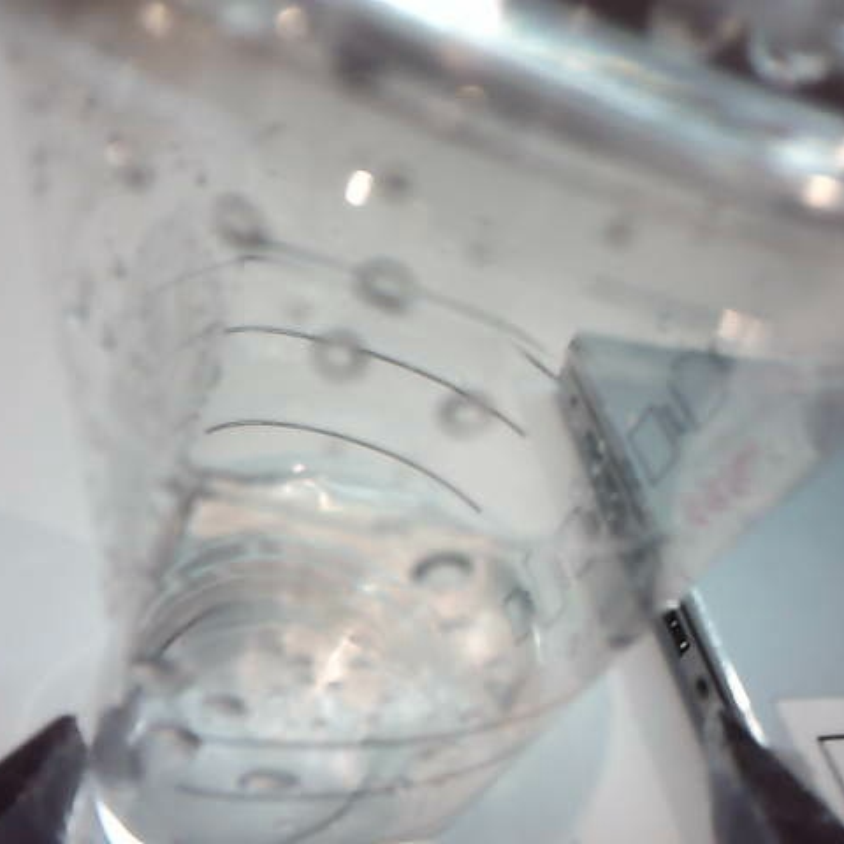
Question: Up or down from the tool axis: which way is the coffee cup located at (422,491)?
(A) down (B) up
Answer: A

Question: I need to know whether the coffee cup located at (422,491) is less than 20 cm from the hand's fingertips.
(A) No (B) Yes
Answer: B

